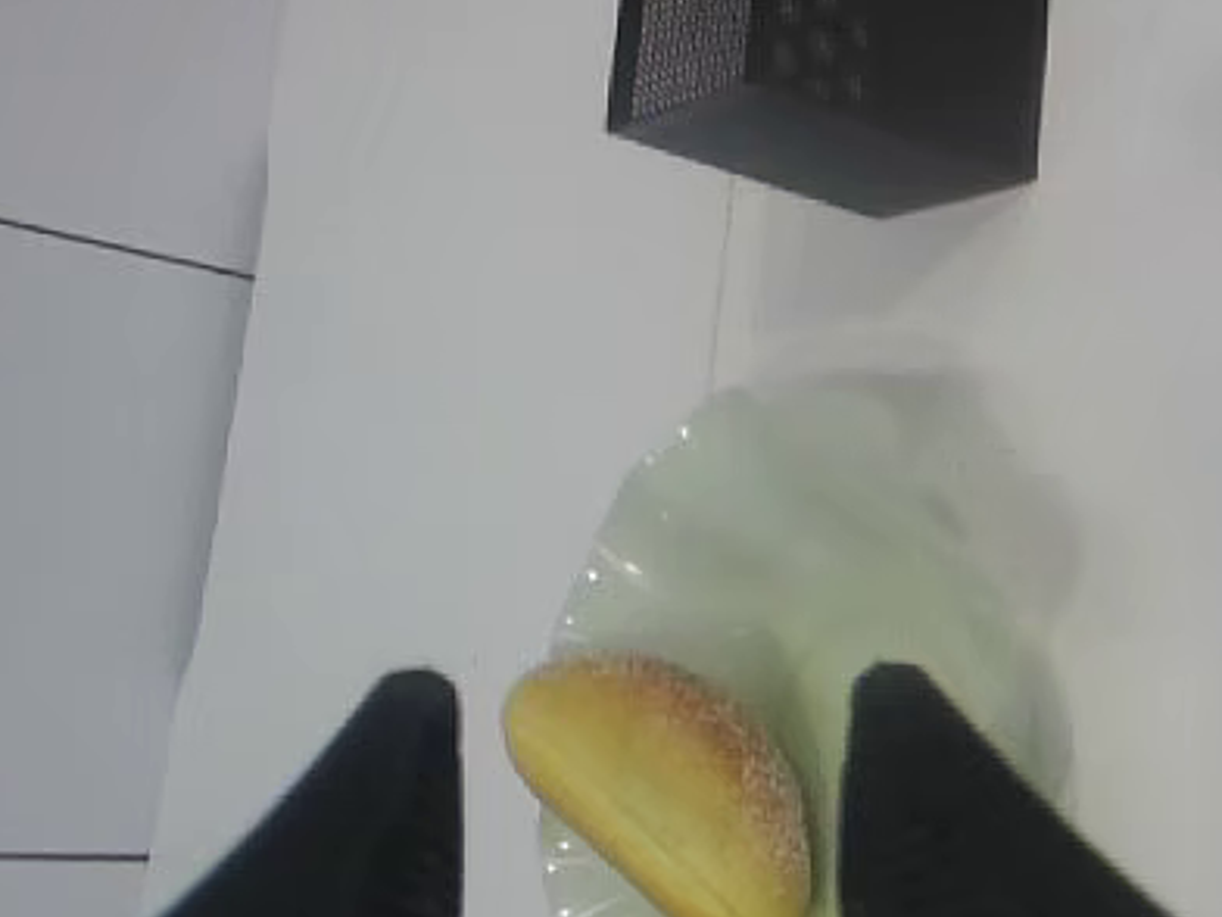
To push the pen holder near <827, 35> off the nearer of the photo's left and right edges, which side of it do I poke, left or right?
left

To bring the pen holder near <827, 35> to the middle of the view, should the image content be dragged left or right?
left

